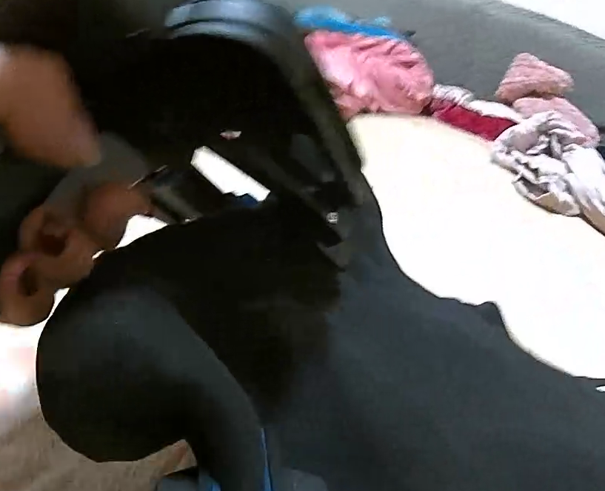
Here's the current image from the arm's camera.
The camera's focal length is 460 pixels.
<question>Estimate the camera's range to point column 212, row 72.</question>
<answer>~10.1 centimeters.</answer>
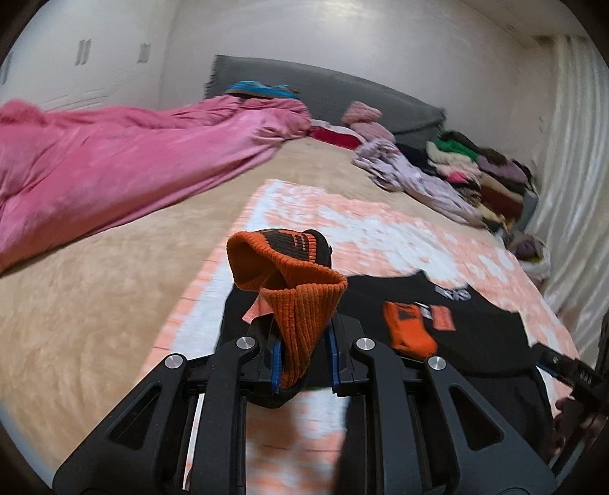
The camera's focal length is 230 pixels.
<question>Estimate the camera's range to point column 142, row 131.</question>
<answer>~45.1 centimeters.</answer>
